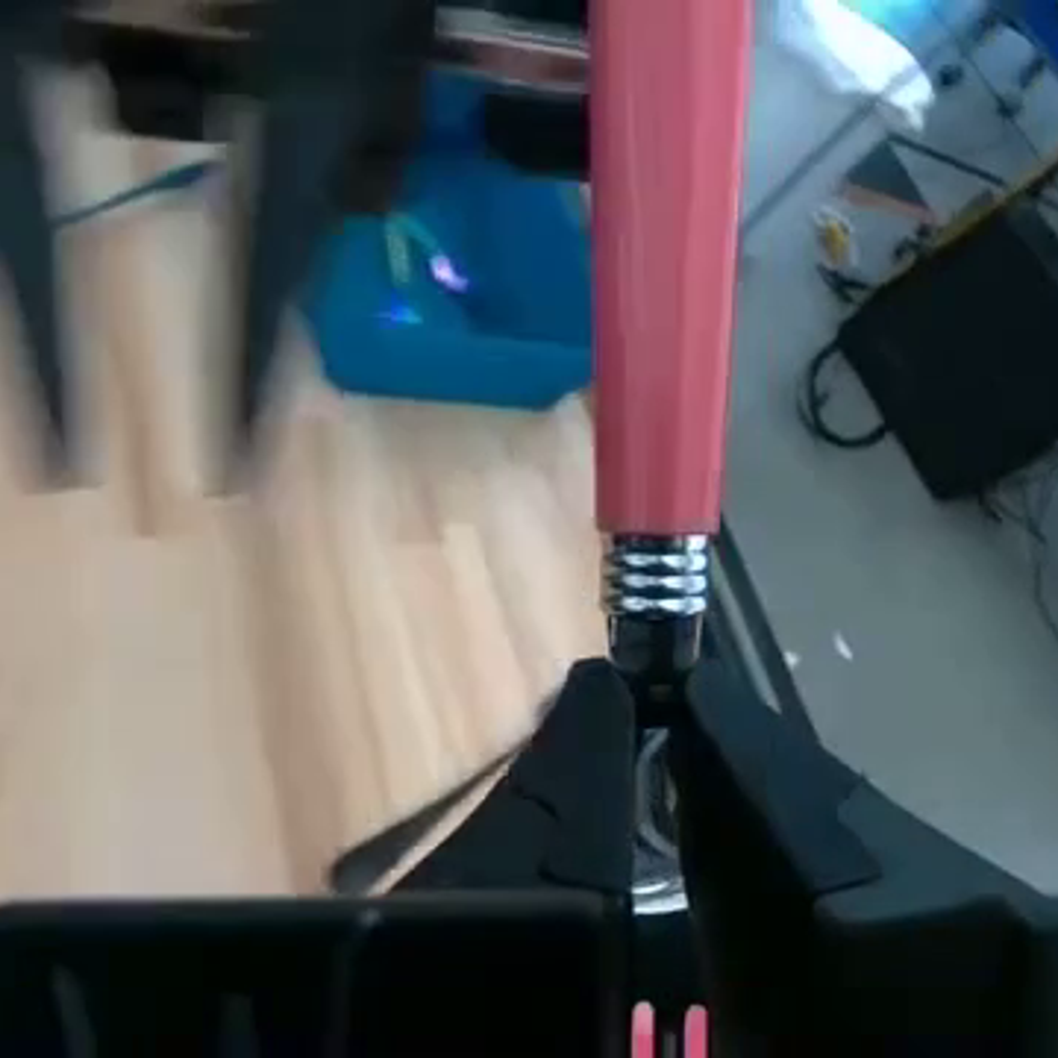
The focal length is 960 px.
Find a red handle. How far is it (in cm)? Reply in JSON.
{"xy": [668, 265], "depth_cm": 9.6}
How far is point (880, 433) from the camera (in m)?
2.414
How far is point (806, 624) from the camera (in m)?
2.006
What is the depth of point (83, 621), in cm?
40.3
